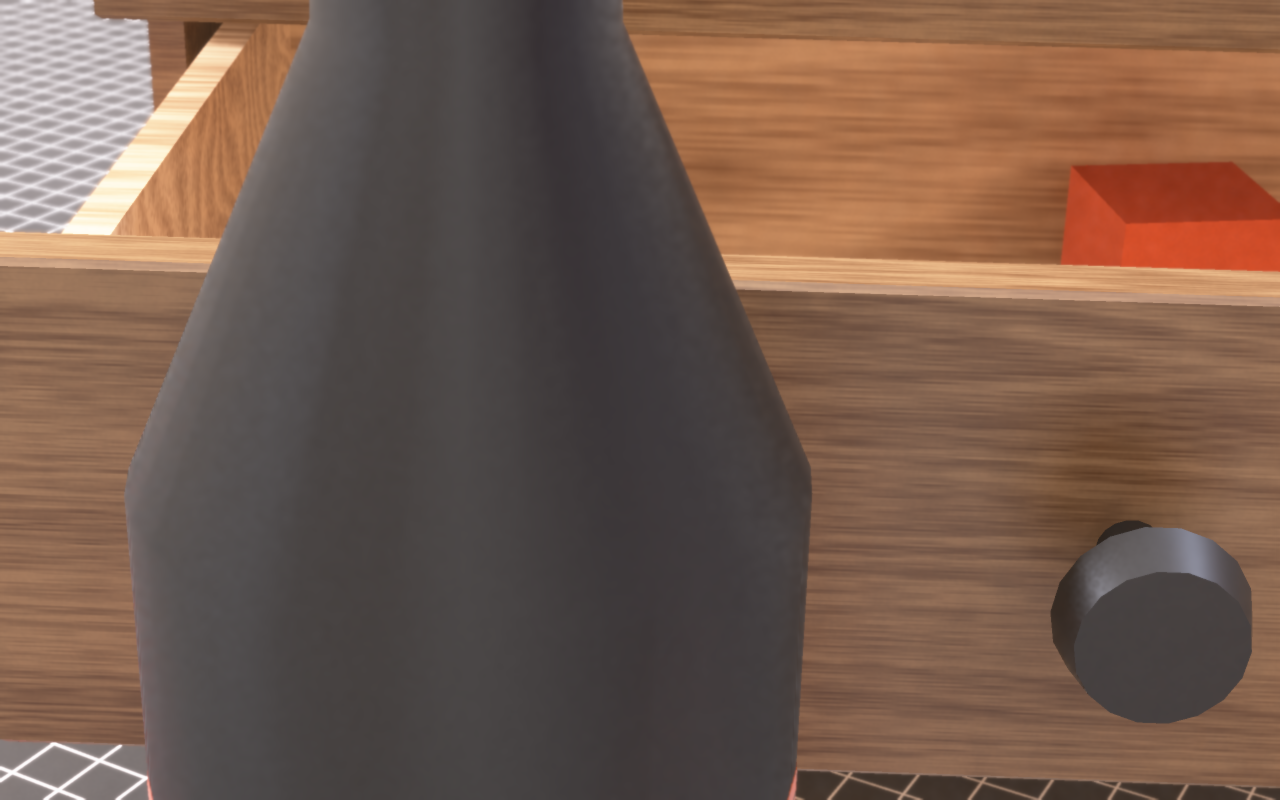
Which is the more distant of pixel x=1066, y=114 and pixel x=107, y=483?

pixel x=1066, y=114

Quick sanity check: pixel x=132, y=121 more than 20 inches out from the camera?

yep

Say the depth of pixel x=358, y=137. Round it. Say it as you would aloud.

nine inches

Pixel x=429, y=112 — depth? Round it. Say it as you would aloud.

nine inches

How long would a straight line from pixel x=67, y=332 to pixel x=1066, y=114 be? Round it. Say it as you would aloud.

eleven inches

